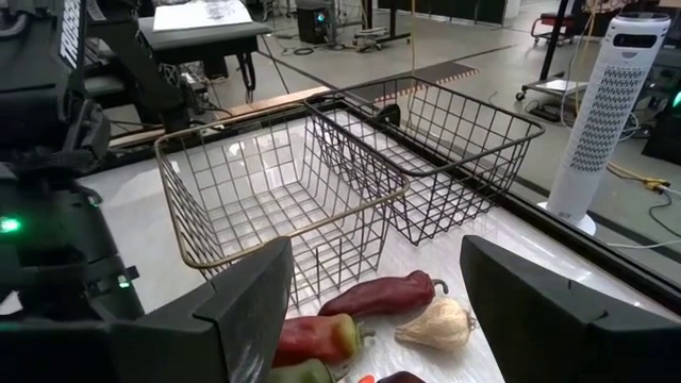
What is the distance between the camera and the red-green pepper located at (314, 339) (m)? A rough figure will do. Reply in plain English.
Maybe 0.31 m.
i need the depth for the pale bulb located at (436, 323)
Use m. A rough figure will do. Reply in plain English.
Approximately 0.31 m.
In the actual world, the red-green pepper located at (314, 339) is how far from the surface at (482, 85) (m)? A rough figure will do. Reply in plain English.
approx 3.68 m
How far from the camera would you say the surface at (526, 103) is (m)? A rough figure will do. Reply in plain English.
The surface at (526, 103) sits about 3.09 m away.
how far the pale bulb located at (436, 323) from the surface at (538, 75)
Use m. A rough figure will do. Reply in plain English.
Looks like 4.15 m.
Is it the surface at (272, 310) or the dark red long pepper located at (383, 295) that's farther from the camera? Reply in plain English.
The dark red long pepper located at (383, 295) is further.
